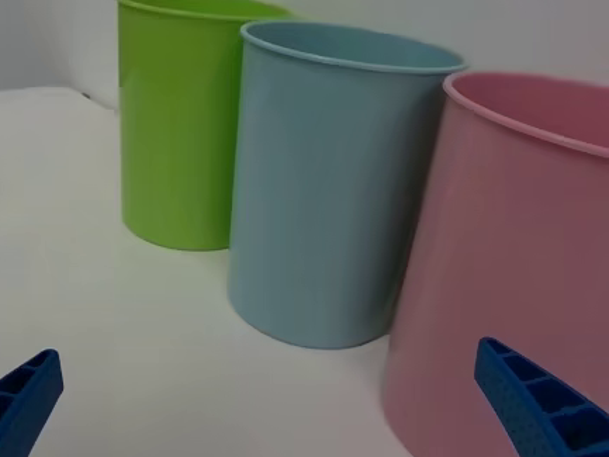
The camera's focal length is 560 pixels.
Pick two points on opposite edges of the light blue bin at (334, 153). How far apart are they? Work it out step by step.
Real size ≈ 26.5 cm
Edges: (315, 346), (355, 29)
Apparent size = √((355 − 315)² + (346 − 29)²) = 320 px
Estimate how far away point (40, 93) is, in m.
0.93
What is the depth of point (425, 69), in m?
0.34
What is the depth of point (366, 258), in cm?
39.6
